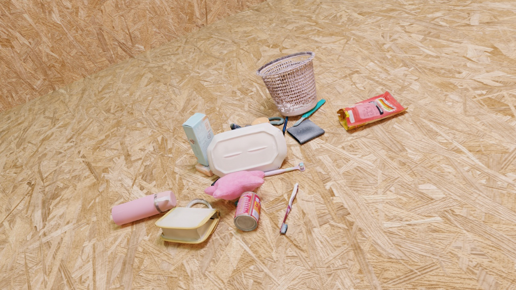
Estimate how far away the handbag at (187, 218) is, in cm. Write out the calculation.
Opposite edges: (155, 221), (218, 221)
Actual span ≈ 18.5 cm
Span in the image = 218 − 155 = 63 px
Focal length ≈ 370 px
Distance = focal length × actual span ÷ span in the image = 370 × 18.5 ÷ 63 = 108.7 cm
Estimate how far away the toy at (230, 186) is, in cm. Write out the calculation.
Opposite edges: (211, 195), (263, 172)
Actual span ≈ 17.4 cm
Span in the image = √((263 − 211)² + (195 − 172)²) = 57 px
Distance = focal length × actual span ÷ span in the image = 370 × 17.4 ÷ 57 = 112.9 cm
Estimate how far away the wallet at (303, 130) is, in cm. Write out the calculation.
Opposite edges: (286, 129), (324, 132)
Actual span ≈ 13.5 cm
Span in the image = √((324 − 286)² + (132 − 129)²) = 38 px
Distance = focal length × actual span ÷ span in the image = 370 × 13.5 ÷ 38 = 131.4 cm
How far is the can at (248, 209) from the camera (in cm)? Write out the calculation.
Opposite edges: (252, 192), (243, 231)
Actual span ≈ 11.2 cm
Span in the image = √((252 − 243)² + (231 − 192)²) = 40 px
Distance = focal length × actual span ÷ span in the image = 370 × 11.2 ÷ 40 = 103.6 cm
